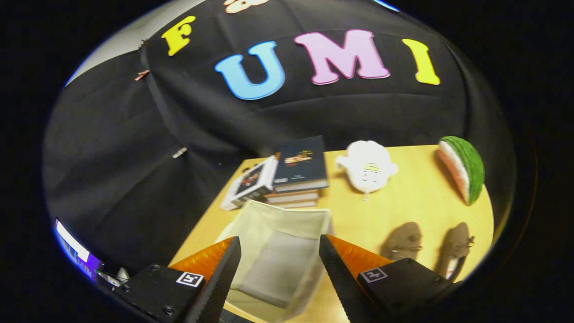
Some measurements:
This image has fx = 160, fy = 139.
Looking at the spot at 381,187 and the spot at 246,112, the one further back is the spot at 246,112.
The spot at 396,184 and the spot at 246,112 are 74.6 cm apart.
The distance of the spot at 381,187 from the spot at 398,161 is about 19.8 cm.
